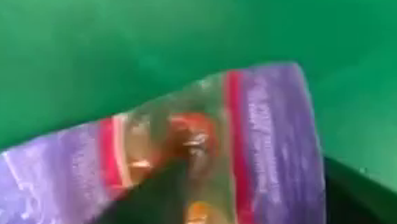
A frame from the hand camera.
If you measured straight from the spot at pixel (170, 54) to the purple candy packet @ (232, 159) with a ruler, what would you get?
Approximately 32 millimeters.
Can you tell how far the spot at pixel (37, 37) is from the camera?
It's 115 millimeters away.
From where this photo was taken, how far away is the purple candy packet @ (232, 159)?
I'd estimate 98 millimeters.
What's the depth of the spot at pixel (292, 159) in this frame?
The depth is 93 millimeters.
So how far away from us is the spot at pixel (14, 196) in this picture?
That's 120 millimeters.
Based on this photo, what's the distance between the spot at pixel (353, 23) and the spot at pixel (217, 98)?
approx 37 millimeters
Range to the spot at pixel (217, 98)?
About 99 millimeters.
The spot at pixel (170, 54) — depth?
I'd say 112 millimeters.
